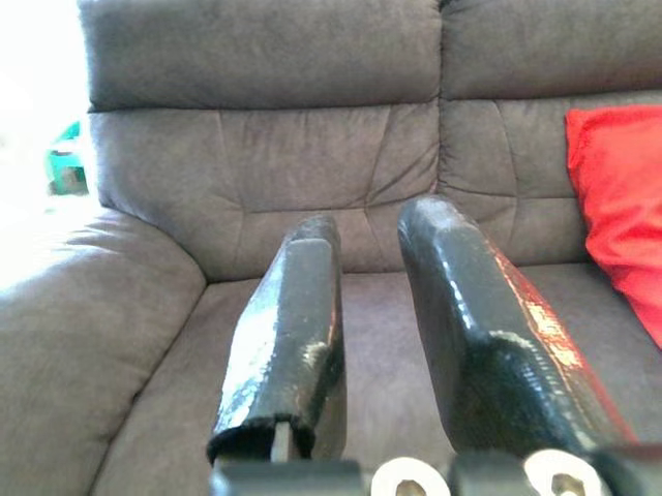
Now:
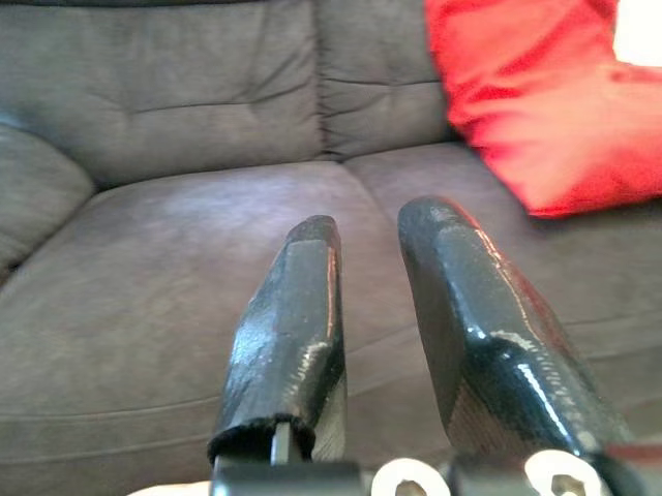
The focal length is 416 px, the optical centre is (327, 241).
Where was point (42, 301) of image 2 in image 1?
[167, 465]
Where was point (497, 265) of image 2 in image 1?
on the gripper
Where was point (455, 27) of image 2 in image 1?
[601, 144]
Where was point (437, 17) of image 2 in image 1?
[579, 131]
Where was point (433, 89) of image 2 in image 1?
[567, 206]
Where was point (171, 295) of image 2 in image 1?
hidden
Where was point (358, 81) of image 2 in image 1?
[482, 191]
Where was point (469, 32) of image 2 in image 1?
[618, 153]
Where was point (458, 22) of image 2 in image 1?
[605, 138]
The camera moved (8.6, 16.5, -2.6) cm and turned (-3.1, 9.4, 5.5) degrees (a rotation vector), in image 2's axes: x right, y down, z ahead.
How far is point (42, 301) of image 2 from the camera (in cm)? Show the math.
In image 1: (167, 465)
Lens distortion: small
With the camera's turn undone = (167, 465) rotated by (3.1, -9.4, -5.5) degrees = (112, 470)
Disparity in y = 470 - 301 = 169 px
Pixels from centre = 470 - 241 = 229 px
Depth = (focal length * move down - pixels from centre * move ahead) / disparity = (416 * 16.5 - 229 * (-2.6)) / 169 = (6864 - (-595.4)) / 169 = 7459.4 / 169 = 44.1 cm
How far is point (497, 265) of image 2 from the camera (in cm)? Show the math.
In image 1: it moves with the camera, so can't triangulate
Depth ~ 6.5 cm
